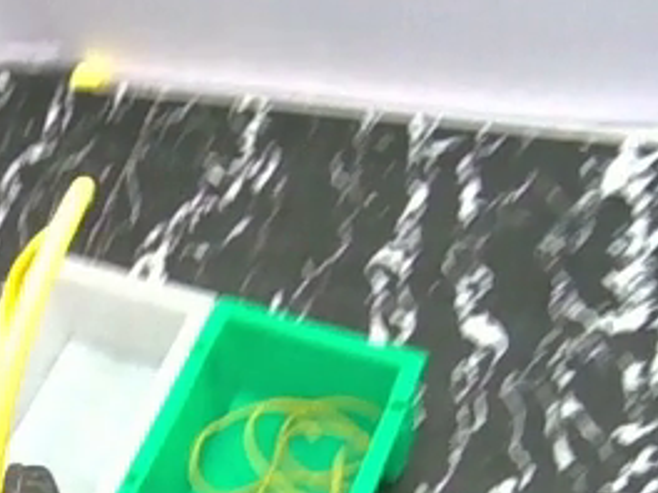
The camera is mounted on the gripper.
(1) Which of the spot at pixel column 260, row 56 and the spot at pixel column 355, row 429 is at the front, depth-wise?
Solution: The spot at pixel column 355, row 429
(2) What distance separates the spot at pixel column 355, row 429 from the spot at pixel column 547, row 309 in metres? Roughly is fine.
Solution: Approximately 0.15m
(3) How far from the spot at pixel column 377, row 389 is the spot at pixel column 589, row 429 in metres? Roughly is fine.
Solution: Approximately 0.13m
